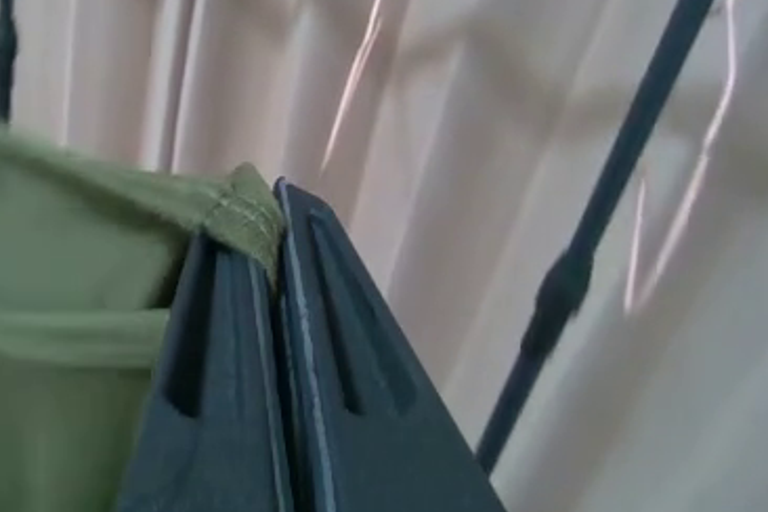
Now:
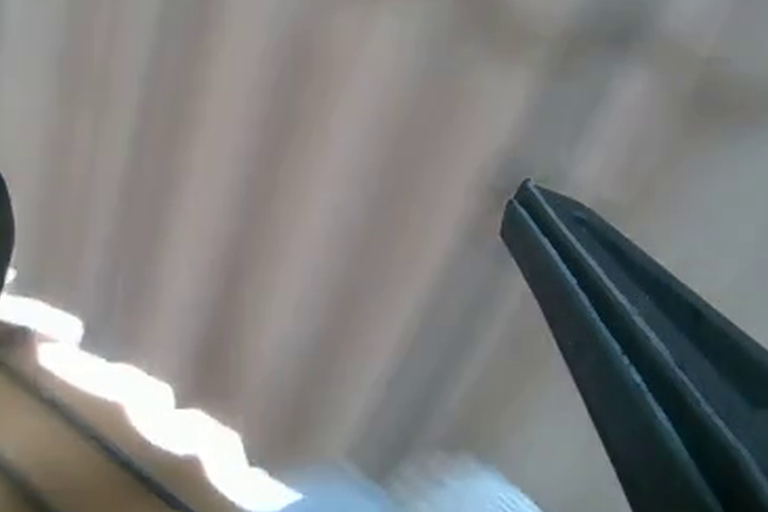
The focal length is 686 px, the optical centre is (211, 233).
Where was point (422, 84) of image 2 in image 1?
[445, 170]
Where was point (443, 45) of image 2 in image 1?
[462, 130]
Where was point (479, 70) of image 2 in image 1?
[502, 153]
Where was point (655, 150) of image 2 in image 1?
[698, 225]
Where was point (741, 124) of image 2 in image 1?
out of view
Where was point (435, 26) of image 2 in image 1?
[452, 112]
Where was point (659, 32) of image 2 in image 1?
[686, 107]
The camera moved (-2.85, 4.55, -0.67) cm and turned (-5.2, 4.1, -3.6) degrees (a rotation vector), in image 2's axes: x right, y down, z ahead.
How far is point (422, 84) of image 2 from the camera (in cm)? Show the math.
Match in image 1: (445, 170)
Lens distortion: small
Without the rotation = (445, 170) rotated by (5.2, -4.1, 3.6) degrees = (399, 122)
Shift in y = 122 − 84 = 38 px
Pixels from centre = 122 − 233 = -111 px
Depth = (focal length × move down − pixels from centre × move ahead) / shift = (686 × 4.55 − (-111) × (-0.67)) / 38 = (3121.3 − 74.37) / 38 = 3046.93 / 38 = 80.2 cm
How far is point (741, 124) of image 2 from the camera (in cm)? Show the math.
Match in image 1: out of view, so can't triangulate
Estimated depth ≈ 65.5 cm
